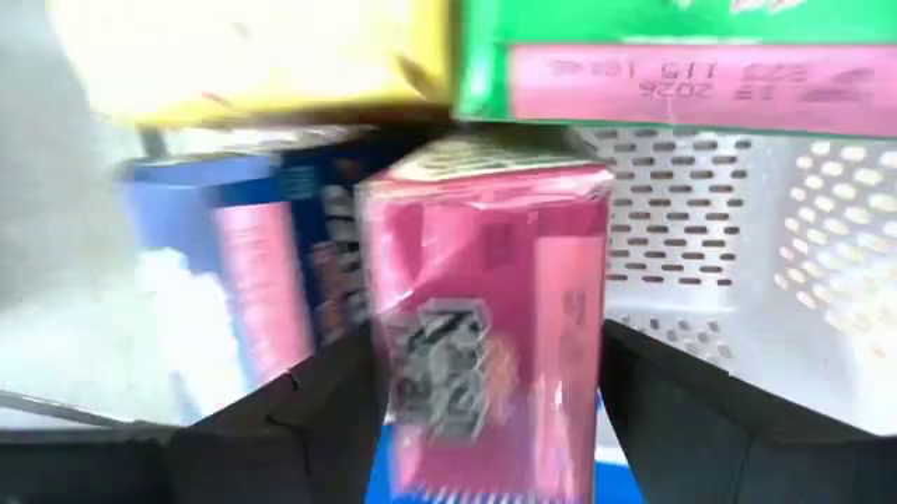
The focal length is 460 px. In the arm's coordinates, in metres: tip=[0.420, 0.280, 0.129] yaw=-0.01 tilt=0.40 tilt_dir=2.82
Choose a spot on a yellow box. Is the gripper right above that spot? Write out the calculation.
Yellow box: at (254, 58)
Going straight down, the gripper lands at: (494, 335)
Offset right in the image ≈ -0.032 m
Offset up in the image ≈ 0.059 m
Image right, in the arm's axes = (cos(yaw), sin(yaw)) = (cos(-0.01), sin(-0.01)) = (1.000, -0.010)
Image up, in the arm's axes = (-sin(yaw), cos(yaw)) = (0.010, 1.000)
Move = offset right × image right + offset up × image up = -0.032 × (1.000, -0.010) + 0.059 × (0.010, 1.000) = (-0.031, 0.059) m
Target = tip + move = (0.420, 0.280) + (-0.031, 0.059) = (0.389, 0.339) m
Length of the move = √((-0.031)² + 0.059²) = 0.067 m
Lined up (within 0.02 m)? 0.067 ≥ 0.02, so no
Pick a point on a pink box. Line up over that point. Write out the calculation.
Pink box: at (484, 322)
Going straight down, the gripper lands at: (494, 335)
Offset right in the image ≈ 0.007 m (measured parallel to the ground, though from here the point appears left of the landing spot)
Offset up in the image ≈ 0.015 m
Image right, in the arm's axes = (cos(yaw), sin(yaw)) = (cos(-0.01), sin(-0.01)) = (1.000, -0.010)
Image up, in the arm's axes = (-sin(yaw), cos(yaw)) = (0.010, 1.000)
Move = offset right × image right + offset up × image up = 0.007 × (1.000, -0.010) + 0.015 × (0.010, 1.000) = (0.007, 0.015) m
Target = tip + move = (0.420, 0.280) + (0.007, 0.015) = (0.427, 0.295) m
Length of the move = √(0.007² + 0.015²) = 0.017 m
Lined up already (within 0.02 m)? 0.017 < 0.02, so yes
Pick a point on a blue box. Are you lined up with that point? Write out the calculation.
Blue box: at (240, 266)
Going straight down, the gripper lands at: (494, 335)
Offset right in the image ≈ -0.041 m
Offset up in the image ≈ 0.022 m
Image right, in the arm's axes = (cos(yaw), sin(yaw)) = (cos(-0.01), sin(-0.01)) = (1.000, -0.010)
Image up, in the arm's axes = (-sin(yaw), cos(yaw)) = (0.010, 1.000)
Move = offset right × image right + offset up × image up = -0.041 × (1.000, -0.010) + 0.022 × (0.010, 1.000) = (-0.041, 0.022) m
Target = tip + move = (0.420, 0.280) + (-0.041, 0.022) = (0.379, 0.302) m
Length of the move = √((-0.041)² + 0.022²) = 0.047 m
Lined up (within 0.02 m)? 0.047 ≥ 0.02, so no
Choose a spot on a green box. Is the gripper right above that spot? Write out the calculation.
Green box: at (673, 63)
Going straight down, the gripper lands at: (494, 335)
Offset right in the image ≈ 0.032 m
Offset up in the image ≈ 0.055 m
Image right, in the arm's axes = (cos(yaw), sin(yaw)) = (cos(-0.01), sin(-0.01)) = (1.000, -0.010)
Image up, in the arm's axes = (-sin(yaw), cos(yaw)) = (0.010, 1.000)
Move = offset right × image right + offset up × image up = 0.032 × (1.000, -0.010) + 0.055 × (0.010, 1.000) = (0.033, 0.055) m
Target = tip + move = (0.420, 0.280) + (0.033, 0.055) = (0.453, 0.335) m
Length of the move = √(0.033² + 0.055²) = 0.064 m
Lined up (within 0.02 m)? 0.064 ≥ 0.02, so no
